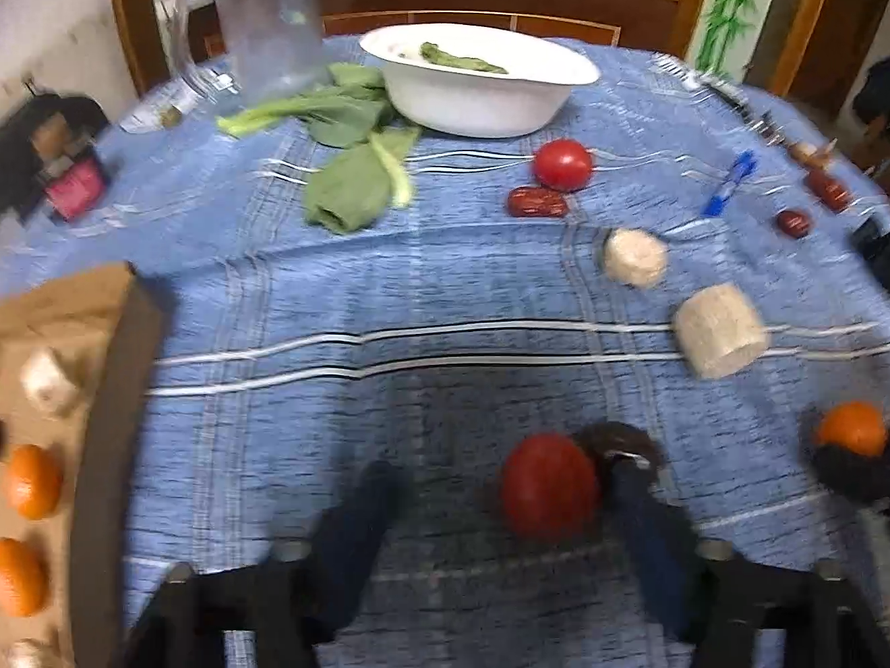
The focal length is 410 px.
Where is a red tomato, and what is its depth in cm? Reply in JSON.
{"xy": [548, 478], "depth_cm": 10.7}
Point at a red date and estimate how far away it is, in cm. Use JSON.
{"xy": [526, 201], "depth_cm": 18.7}
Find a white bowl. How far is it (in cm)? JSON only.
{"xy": [451, 100], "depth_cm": 19.4}
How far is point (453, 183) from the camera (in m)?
0.206
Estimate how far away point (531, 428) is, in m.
0.139
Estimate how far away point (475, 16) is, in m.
0.584
